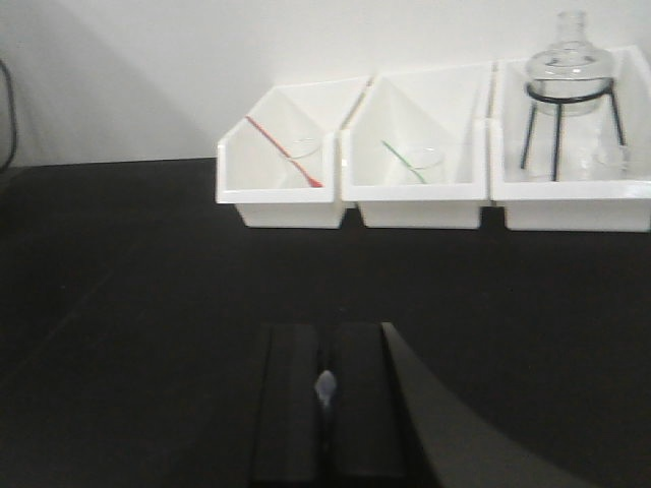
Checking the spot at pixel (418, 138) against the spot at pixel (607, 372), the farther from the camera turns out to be the spot at pixel (418, 138).
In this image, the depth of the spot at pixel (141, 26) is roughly 0.741 m.
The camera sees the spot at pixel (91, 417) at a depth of 0.433 m.
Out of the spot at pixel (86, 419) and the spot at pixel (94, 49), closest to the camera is the spot at pixel (86, 419).
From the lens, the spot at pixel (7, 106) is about 0.912 m away.
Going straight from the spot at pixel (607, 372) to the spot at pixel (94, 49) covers 0.805 m.
